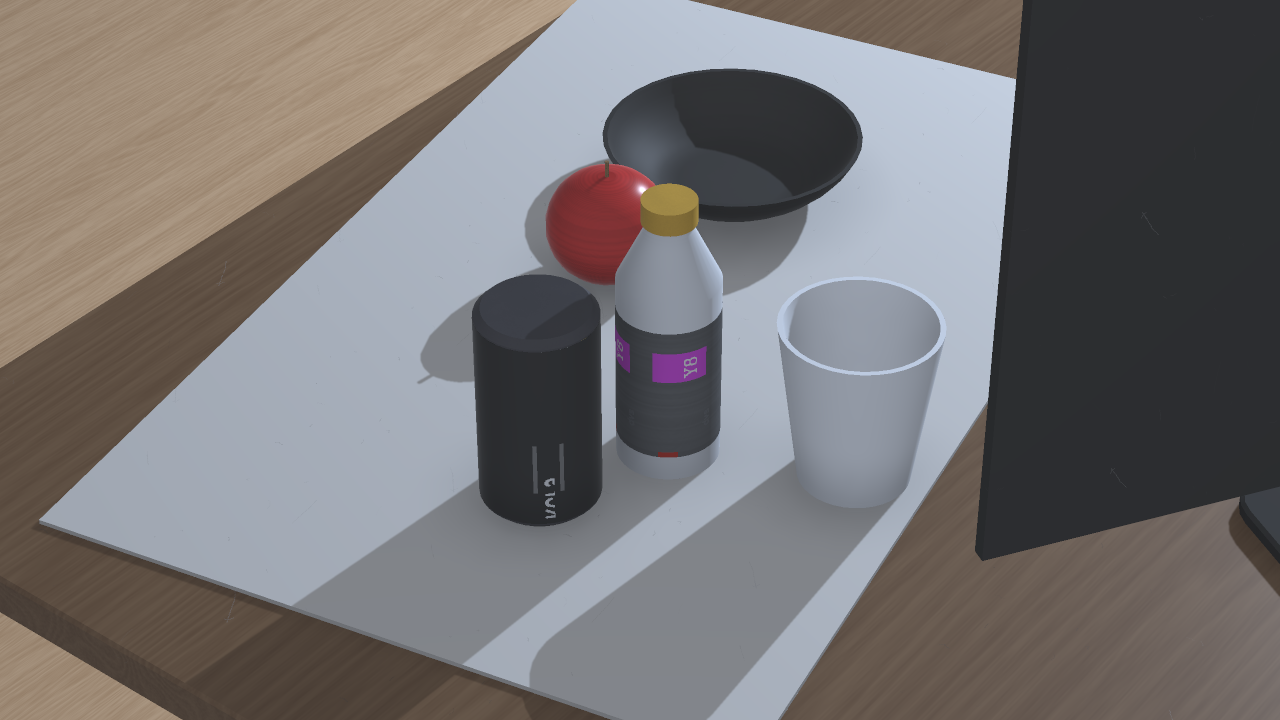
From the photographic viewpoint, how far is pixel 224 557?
1.516 m

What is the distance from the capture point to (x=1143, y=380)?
135.9cm

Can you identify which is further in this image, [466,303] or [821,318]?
[466,303]

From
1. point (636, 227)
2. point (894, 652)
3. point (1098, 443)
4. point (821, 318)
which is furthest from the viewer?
point (636, 227)

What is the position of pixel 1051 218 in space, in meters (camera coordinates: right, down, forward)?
(0.181, -0.062, 1.281)

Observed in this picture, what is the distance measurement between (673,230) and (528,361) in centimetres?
10.2

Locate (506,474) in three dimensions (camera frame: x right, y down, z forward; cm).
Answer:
(-7.0, 6.0, 151.6)

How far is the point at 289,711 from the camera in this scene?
1.426m

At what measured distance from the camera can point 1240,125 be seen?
4.232ft

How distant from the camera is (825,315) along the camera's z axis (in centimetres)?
155.4

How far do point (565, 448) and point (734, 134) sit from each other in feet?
1.297

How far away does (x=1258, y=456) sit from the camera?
1.417m

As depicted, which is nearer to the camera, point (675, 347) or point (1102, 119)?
point (1102, 119)

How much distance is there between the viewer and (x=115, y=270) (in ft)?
9.608

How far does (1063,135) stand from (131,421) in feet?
1.974

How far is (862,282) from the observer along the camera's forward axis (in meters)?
1.549

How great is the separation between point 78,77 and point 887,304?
6.123ft
